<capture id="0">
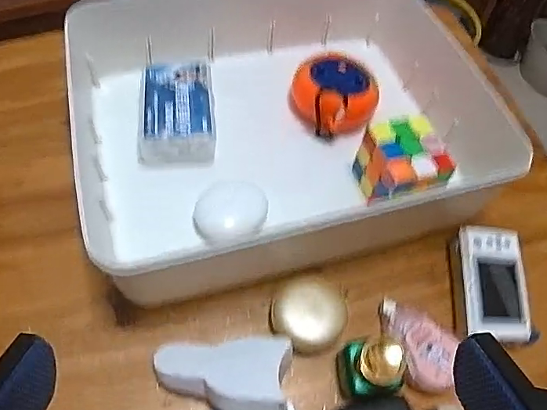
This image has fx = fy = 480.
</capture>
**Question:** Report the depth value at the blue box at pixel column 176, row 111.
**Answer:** 0.363 m

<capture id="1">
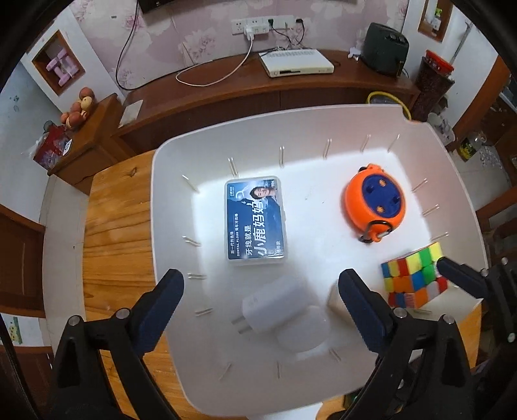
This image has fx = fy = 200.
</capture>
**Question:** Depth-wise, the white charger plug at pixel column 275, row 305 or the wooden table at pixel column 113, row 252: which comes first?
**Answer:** the white charger plug

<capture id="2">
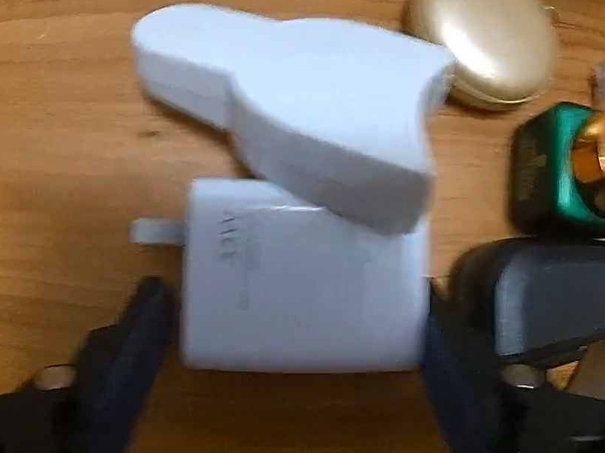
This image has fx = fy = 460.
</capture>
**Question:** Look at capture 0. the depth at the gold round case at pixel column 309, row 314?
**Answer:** 0.306 m

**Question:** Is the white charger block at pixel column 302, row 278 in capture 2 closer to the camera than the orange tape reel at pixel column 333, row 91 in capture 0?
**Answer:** yes

